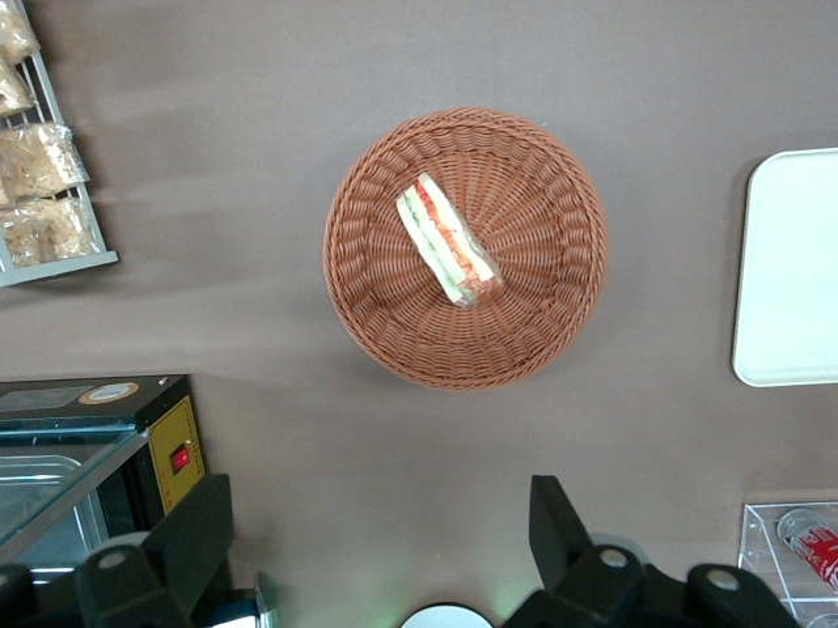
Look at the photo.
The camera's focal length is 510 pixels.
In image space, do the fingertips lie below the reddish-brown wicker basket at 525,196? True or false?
True.
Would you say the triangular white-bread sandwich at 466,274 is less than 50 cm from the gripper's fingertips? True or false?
True.
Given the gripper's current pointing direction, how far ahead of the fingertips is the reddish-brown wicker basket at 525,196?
41.0 cm.
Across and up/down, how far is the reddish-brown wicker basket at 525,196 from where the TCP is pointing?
Right by 12.6 cm, then up by 12.0 cm.
